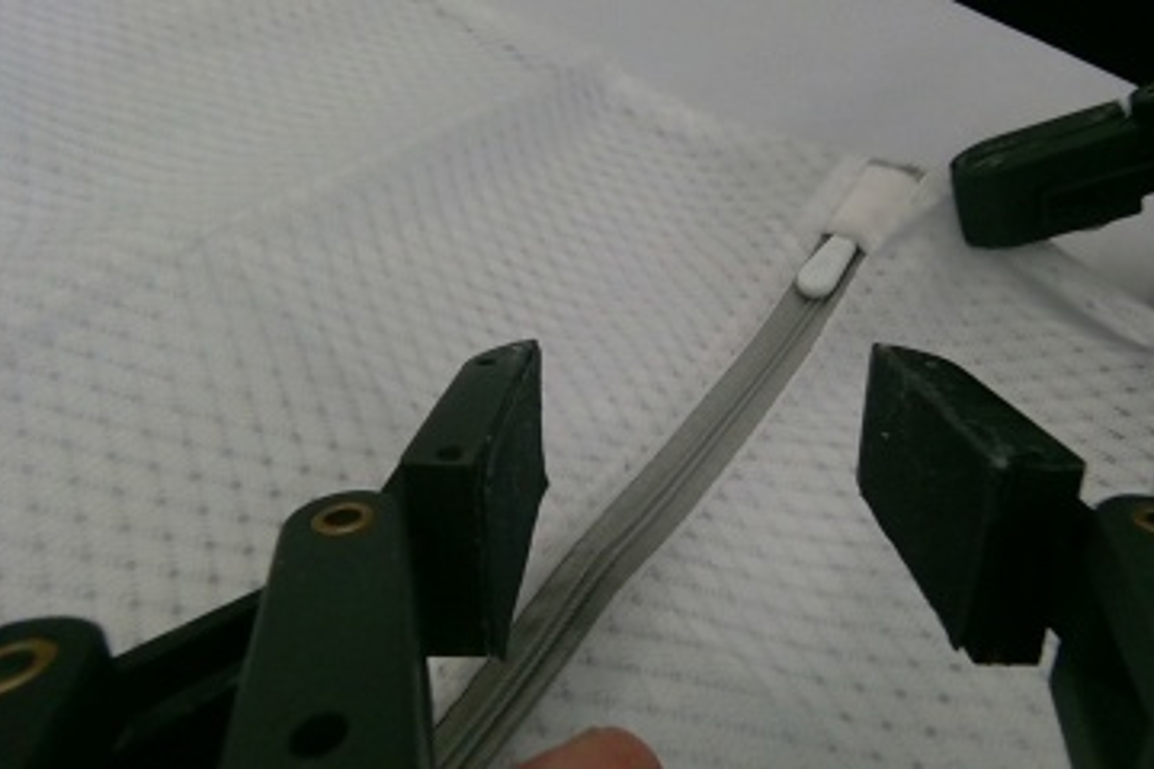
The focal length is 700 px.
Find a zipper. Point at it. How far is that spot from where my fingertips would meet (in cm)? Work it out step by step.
Where the fingertips would meet: pixel (694, 431), depth ≈ 11.4 cm
Zipper: pixel (652, 507), depth ≈ 15.4 cm
Ahead = object depth - fingertip depth = 15.4 - 11.4 = 4.0 cm
Right of the fingertips ≈ -0.6 cm
Down from the fingertips ≈ 2.0 cm
Total distance = √(ahead² + right² + down²) = √(4.0² + (-0.6)² + 2.0²) = 4.5 cm
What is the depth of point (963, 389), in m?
0.089
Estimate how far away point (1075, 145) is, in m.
0.172
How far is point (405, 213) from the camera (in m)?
0.191
